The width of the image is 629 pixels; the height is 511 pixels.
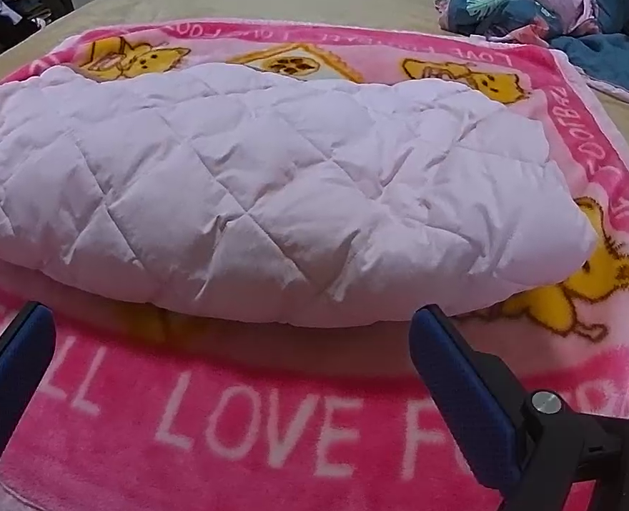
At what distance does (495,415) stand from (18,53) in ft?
3.96

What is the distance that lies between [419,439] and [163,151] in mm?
250

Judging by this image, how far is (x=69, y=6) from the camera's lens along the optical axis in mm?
1878

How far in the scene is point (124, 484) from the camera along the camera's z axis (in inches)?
8.41

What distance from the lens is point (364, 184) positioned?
0.28 metres

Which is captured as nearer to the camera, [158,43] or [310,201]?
[310,201]

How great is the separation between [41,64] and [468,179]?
764 mm

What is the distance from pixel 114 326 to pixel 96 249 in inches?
2.64

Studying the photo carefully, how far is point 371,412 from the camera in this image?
258mm

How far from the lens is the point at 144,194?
26.1cm

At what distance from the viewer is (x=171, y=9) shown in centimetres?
106.4

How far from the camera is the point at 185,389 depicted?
264mm

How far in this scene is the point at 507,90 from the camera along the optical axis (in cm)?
61.8

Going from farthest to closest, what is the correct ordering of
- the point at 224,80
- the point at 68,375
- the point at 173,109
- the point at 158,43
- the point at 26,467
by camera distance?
1. the point at 158,43
2. the point at 224,80
3. the point at 173,109
4. the point at 68,375
5. the point at 26,467

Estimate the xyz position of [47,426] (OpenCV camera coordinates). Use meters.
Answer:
(-0.163, 0.119, 0.230)

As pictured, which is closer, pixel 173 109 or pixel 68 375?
pixel 68 375

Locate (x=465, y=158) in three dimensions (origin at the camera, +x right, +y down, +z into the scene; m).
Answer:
(0.102, -0.060, 0.273)

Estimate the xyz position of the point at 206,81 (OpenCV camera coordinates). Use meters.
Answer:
(-0.106, -0.175, 0.406)

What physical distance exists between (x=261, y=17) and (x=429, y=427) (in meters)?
1.01

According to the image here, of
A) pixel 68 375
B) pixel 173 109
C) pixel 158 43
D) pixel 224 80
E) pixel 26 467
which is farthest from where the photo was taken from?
pixel 158 43

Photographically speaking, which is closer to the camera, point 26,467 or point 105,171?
point 26,467

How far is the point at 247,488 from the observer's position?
22.1 centimetres

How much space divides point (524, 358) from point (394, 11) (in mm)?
1057
